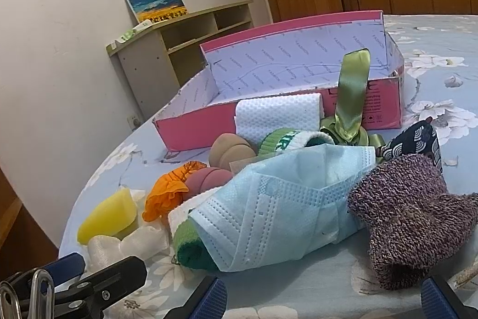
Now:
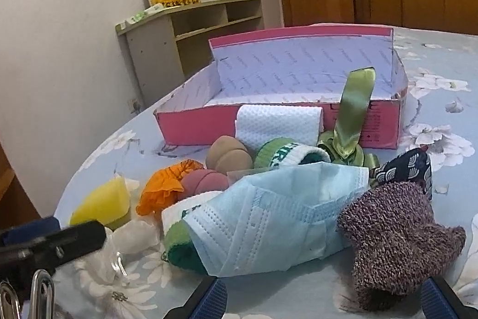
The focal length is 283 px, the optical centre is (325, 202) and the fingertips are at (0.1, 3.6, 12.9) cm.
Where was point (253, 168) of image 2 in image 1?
[256, 156]
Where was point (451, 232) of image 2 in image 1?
[467, 199]
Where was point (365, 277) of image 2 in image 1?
[383, 254]
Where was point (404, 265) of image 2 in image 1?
[422, 236]
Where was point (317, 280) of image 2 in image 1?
[333, 265]
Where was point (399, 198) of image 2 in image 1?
[409, 170]
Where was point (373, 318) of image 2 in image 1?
[396, 297]
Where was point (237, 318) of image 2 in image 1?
[253, 311]
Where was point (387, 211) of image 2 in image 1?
[399, 184]
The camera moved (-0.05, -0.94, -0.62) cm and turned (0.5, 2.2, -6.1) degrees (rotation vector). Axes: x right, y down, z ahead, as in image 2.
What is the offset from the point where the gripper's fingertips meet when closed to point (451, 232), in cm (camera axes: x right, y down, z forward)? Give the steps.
Same point in image 1: (467, 199)
Lens distortion: too large to triangulate
Estimated depth ~ 14.3 cm
Right of the camera ~ 6.8 cm
Down from the camera ~ 1.7 cm
Offset = (right, down, depth) - fingertips = (6.8, 1.7, 14.3) - (0.1, 3.6, 12.9) = (6.7, -1.9, 1.4) cm
If I closed now, would that point be between the fingertips? no
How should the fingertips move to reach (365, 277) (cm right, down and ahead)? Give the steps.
Same point in image 1: (383, 254)
Lens distortion: small
With the camera's turn undone = (383, 254) rotated by (-0.5, -2.2, 6.1) degrees = (366, 261)
Disparity in y = 261 - 277 = -16 px
Pixels from centre = 261 - 202 = 59 px
Depth = (focal length * move down - pixels from centre * move ahead) / disparity = (283 * (-0.94) - 59 * (-0.62)) / (-16) = (-266.02 - (-36.58)) / (-16) = -229.44 / (-16) = 14.3 cm
Right of the camera = (x - centre x) * depth / focal length = (365 - 325) * 14.3 / 283 = 2.0 cm
Down from the camera = (y - centre y) * depth / focal length = (277 - 202) * 14.3 / 283 = 3.8 cm
Offset = (right, down, depth) - fingertips = (2.0, 3.8, 14.3) - (0.1, 3.6, 12.9) = (1.9, 0.2, 1.4) cm
If I closed now, would that point be between the fingertips? maybe
